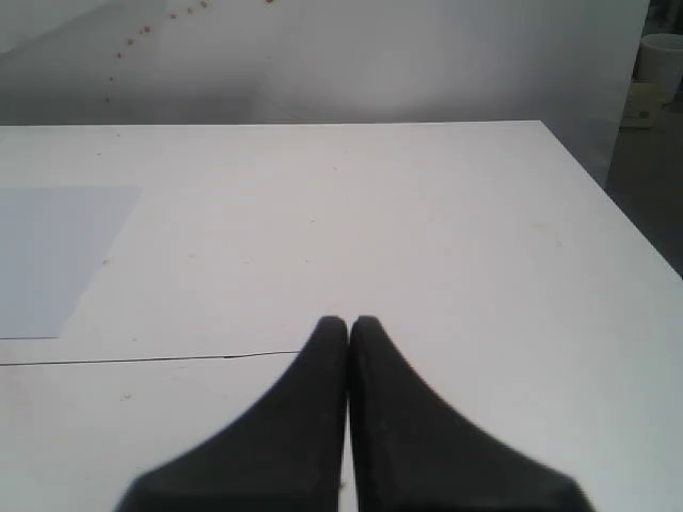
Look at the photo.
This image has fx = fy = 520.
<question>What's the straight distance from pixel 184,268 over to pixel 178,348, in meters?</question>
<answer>0.089 meters</answer>
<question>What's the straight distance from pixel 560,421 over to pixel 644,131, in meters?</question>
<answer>2.352 meters</answer>
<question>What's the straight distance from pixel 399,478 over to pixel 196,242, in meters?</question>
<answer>0.424 meters</answer>
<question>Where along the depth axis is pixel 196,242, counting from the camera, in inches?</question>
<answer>18.0 inches</answer>
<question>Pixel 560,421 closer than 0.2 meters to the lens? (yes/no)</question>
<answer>no</answer>
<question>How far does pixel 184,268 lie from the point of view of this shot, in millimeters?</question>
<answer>429 millimeters</answer>
